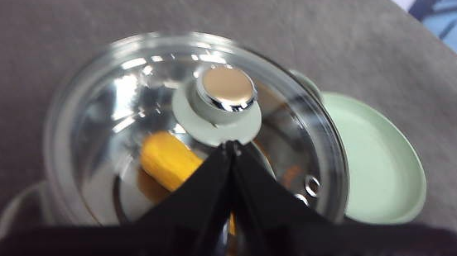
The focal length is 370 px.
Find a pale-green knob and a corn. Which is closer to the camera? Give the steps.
Pale-green knob: pixel (223, 95), depth ≈ 26.7 cm
Corn: pixel (170, 160), depth ≈ 30.6 cm
Compare the depths: 26.7 < 30.6
Closer to the camera: pale-green knob
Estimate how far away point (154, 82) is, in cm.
35.5
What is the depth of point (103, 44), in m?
0.543
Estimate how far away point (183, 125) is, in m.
0.273
